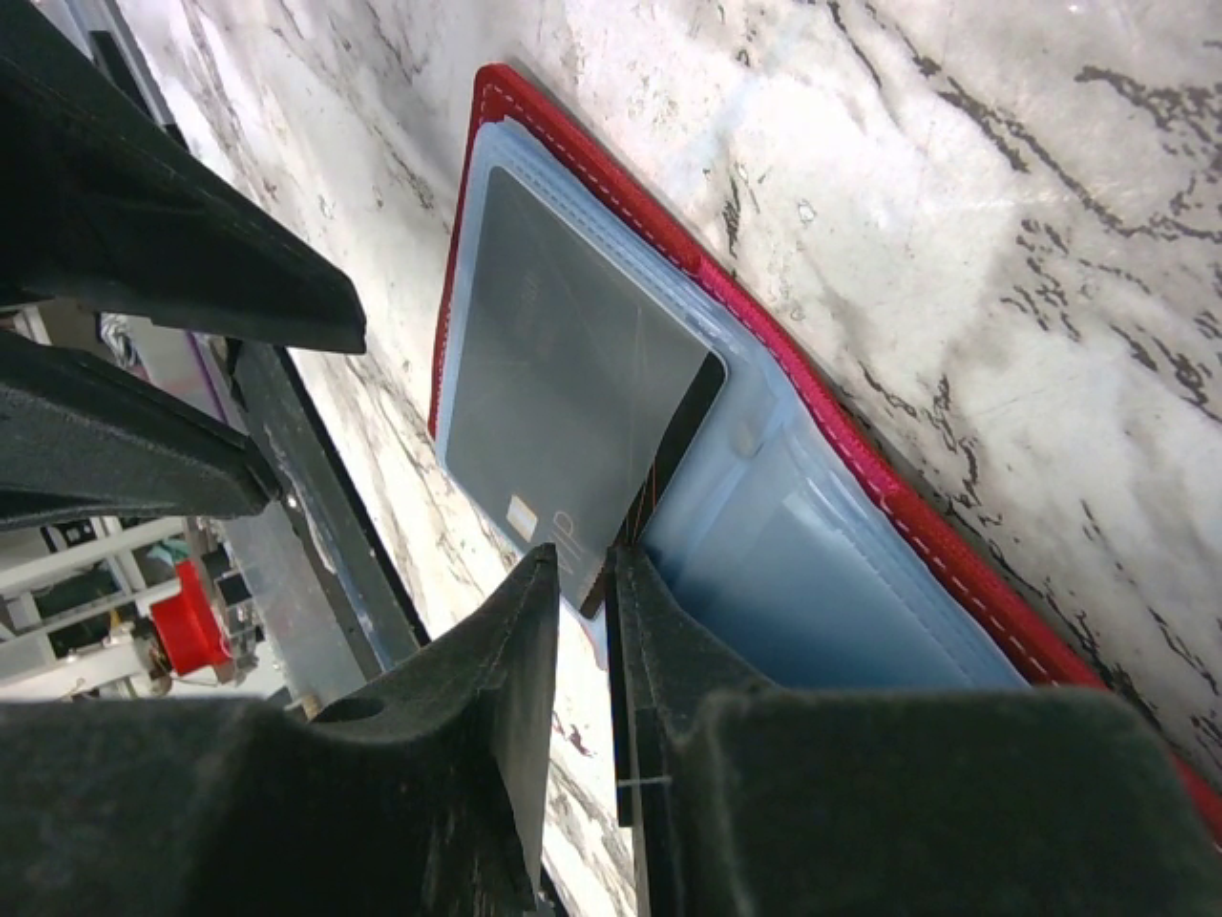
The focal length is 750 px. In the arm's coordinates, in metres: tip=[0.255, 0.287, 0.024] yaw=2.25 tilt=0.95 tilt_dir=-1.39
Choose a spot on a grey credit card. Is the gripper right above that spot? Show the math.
Grey credit card: at (587, 390)
Where the gripper would land: (600, 556)
Error right in the picture ~ 0.000 m
Error up in the picture ~ 0.036 m
Picture right, in the arm's axes = (cos(yaw), sin(yaw)) = (cos(2.25), sin(2.25)) = (-0.628, 0.778)
Picture up, in the arm's axes = (-sin(yaw), cos(yaw)) = (-0.778, -0.628)
Move = error right * picture right + error up * picture up = 0.000 * (-0.628, 0.778) + 0.036 * (-0.778, -0.628) = (-0.028, -0.023) m
New position = tip + move = (0.255, 0.287) + (-0.028, -0.023) = (0.227, 0.264) m
Length of the move = sqrt((-0.028)**2 + (-0.023)**2) = 0.036 m
Lined up (within 0.02 m)? 0.036 >= 0.02, so no
